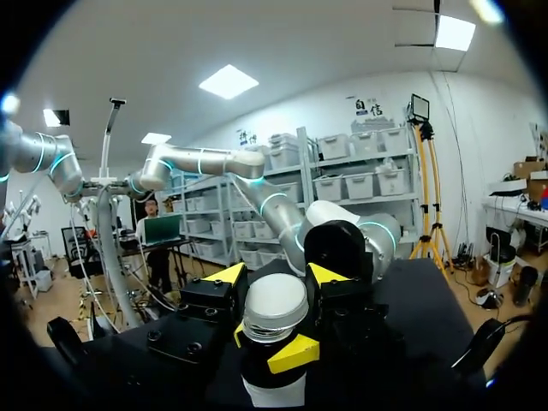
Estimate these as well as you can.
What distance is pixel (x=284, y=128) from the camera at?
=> roughly 2.51 metres
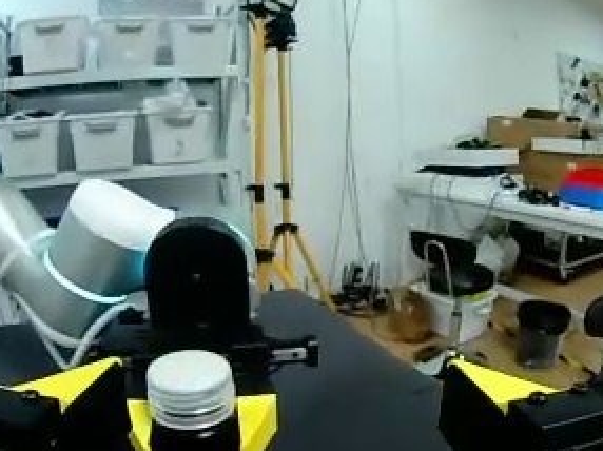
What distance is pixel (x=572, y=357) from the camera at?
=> roughly 1.77 metres
